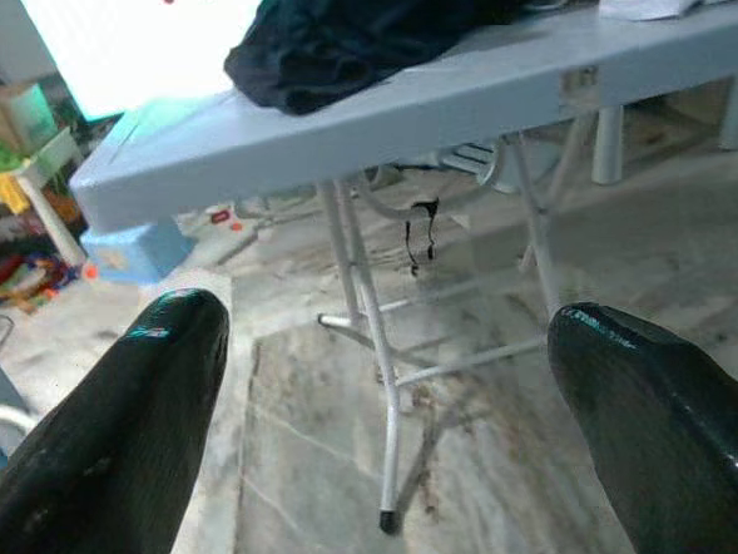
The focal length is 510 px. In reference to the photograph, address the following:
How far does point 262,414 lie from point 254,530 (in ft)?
0.870

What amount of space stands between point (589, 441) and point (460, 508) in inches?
34.48

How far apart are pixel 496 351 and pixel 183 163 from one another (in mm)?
855

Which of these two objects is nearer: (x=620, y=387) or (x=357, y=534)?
(x=620, y=387)

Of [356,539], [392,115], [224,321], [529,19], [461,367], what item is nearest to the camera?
[224,321]

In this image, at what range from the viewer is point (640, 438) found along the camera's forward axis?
0.242 feet

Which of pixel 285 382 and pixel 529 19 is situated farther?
pixel 285 382

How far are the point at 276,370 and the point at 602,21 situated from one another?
3.254ft

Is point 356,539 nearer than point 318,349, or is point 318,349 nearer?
point 356,539

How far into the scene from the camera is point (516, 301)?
123.7cm

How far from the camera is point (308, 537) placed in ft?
2.931

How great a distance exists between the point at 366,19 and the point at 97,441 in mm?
456

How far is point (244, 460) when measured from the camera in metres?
1.046

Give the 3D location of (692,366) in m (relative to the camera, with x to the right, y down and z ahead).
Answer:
(0.045, 0.013, 0.071)

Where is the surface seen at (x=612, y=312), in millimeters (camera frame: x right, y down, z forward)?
(43, 6, 90)

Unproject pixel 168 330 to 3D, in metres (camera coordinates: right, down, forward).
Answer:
(-0.031, 0.008, 0.079)

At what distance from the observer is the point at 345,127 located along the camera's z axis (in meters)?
0.374

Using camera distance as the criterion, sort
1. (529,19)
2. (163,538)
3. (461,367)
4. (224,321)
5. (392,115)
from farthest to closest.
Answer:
(461,367) > (529,19) > (392,115) > (224,321) > (163,538)

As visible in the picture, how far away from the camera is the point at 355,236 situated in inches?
34.09

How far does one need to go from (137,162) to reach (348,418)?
32.04 inches

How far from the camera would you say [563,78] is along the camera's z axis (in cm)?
38.6

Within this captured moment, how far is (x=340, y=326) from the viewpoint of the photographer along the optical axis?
130.1 centimetres

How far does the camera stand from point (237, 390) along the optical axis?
3.946 feet
